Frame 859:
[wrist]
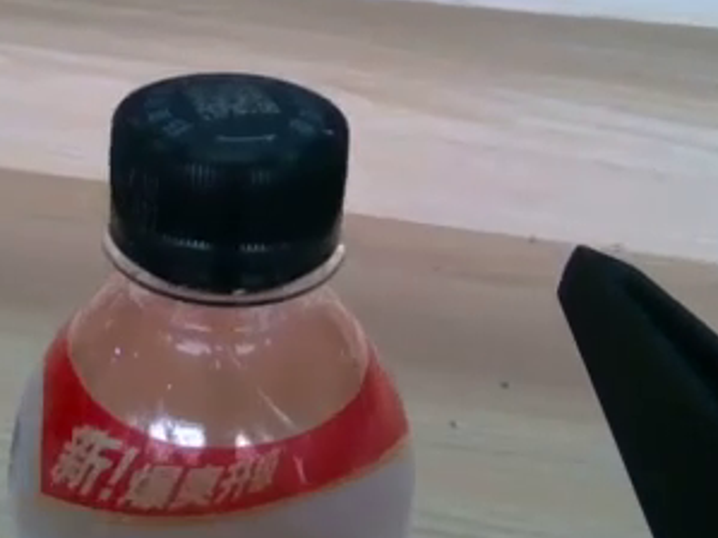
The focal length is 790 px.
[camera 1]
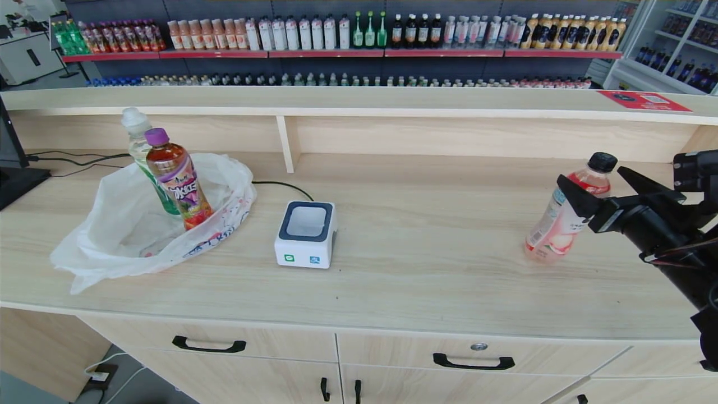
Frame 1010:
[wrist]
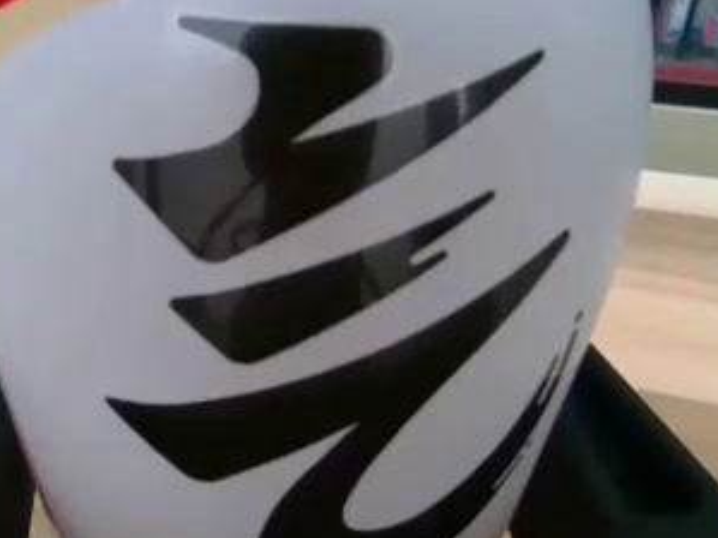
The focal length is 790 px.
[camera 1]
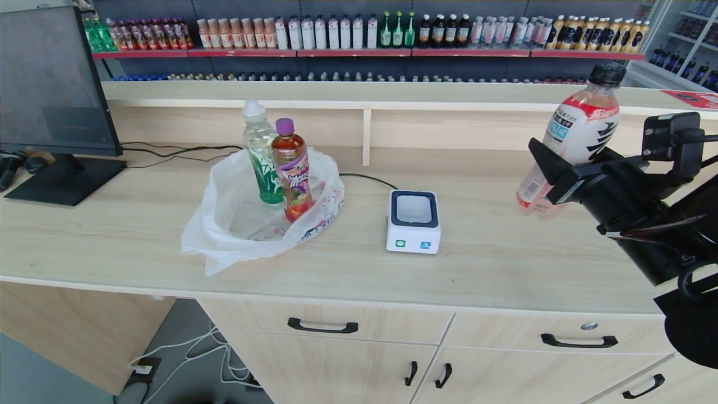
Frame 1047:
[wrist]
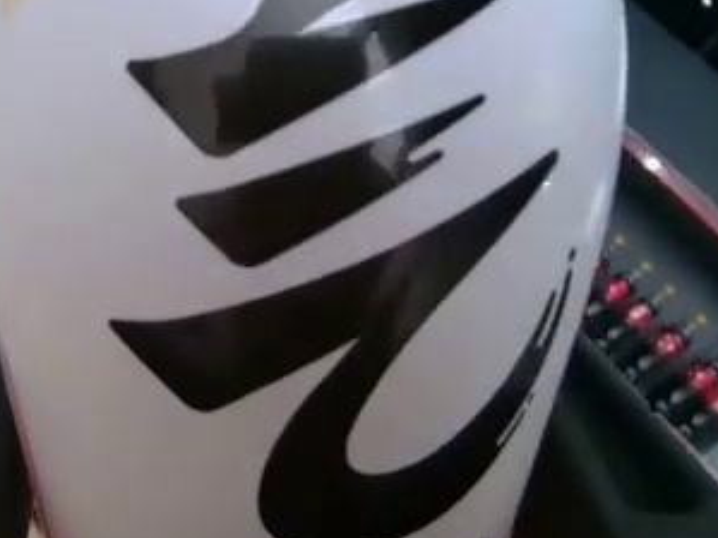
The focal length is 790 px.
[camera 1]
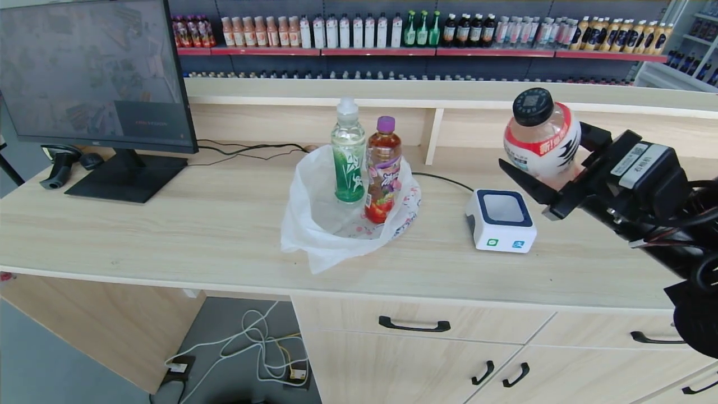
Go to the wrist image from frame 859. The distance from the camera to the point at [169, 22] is 402 mm.
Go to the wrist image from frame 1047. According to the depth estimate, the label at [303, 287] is 65 mm from the camera.
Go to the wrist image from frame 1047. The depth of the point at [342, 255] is 64 mm.
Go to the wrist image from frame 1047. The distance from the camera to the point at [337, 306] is 66 mm.
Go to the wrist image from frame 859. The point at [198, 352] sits 107 mm from the camera.
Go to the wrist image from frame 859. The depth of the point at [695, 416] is 102 mm.
